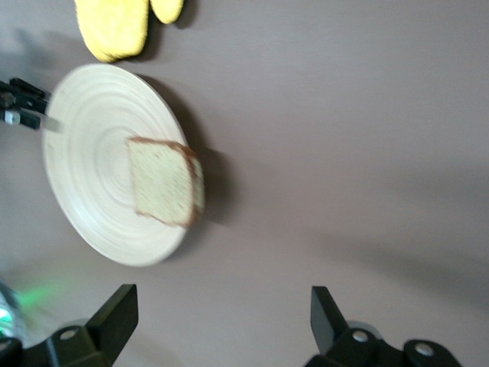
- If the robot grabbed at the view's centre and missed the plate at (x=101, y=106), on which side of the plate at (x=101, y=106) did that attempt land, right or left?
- right
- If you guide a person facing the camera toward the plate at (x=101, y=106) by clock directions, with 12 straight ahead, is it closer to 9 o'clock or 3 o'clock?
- 3 o'clock
